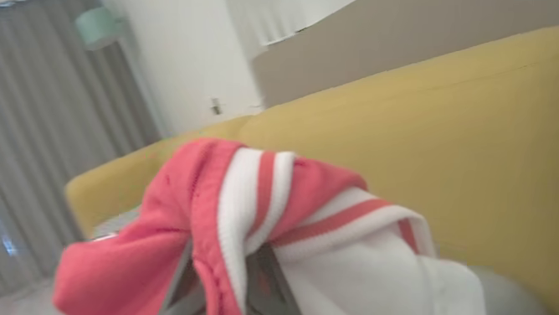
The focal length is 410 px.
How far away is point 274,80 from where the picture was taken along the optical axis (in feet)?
5.765

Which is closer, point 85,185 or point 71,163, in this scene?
point 85,185

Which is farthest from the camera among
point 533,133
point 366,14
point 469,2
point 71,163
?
point 71,163

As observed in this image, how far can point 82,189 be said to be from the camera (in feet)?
8.014

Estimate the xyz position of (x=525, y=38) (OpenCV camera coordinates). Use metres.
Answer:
(0.411, -0.197, 0.767)

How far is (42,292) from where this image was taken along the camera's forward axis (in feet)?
8.400

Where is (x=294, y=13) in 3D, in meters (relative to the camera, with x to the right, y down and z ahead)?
(0.060, -0.614, 1.877)

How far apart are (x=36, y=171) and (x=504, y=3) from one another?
3.185 metres

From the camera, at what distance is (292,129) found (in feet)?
3.978

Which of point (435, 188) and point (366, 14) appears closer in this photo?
point (435, 188)

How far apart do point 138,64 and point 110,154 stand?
2.511 feet

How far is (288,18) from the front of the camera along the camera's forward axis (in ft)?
6.243

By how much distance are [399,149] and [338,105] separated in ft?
0.789

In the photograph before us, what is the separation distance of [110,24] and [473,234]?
9.374ft

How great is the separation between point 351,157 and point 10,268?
10.022 feet

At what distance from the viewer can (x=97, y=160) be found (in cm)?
325.7

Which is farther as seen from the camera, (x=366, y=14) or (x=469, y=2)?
(x=366, y=14)

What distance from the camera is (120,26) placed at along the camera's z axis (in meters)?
3.001

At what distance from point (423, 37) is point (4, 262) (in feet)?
10.585

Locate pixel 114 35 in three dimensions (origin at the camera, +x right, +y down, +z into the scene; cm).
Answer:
(-119.5, -88.3, 295.6)

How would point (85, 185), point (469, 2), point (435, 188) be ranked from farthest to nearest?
point (85, 185) > point (469, 2) > point (435, 188)

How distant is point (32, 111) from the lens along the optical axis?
3045 millimetres

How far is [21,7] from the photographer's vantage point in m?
3.059
